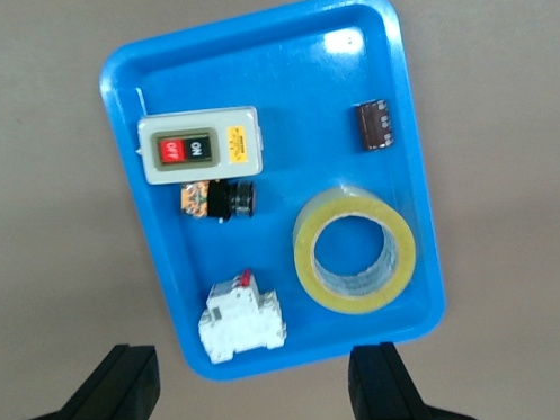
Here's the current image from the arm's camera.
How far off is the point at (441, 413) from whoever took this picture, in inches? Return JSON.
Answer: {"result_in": 4.0}
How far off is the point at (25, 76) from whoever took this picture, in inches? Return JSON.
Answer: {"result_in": 15.7}
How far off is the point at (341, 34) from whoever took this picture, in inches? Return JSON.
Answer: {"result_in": 15.5}
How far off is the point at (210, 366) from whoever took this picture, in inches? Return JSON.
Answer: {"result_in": 17.1}
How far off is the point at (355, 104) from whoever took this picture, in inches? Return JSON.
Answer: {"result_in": 16.1}
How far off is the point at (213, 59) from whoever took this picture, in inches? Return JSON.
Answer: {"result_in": 15.7}
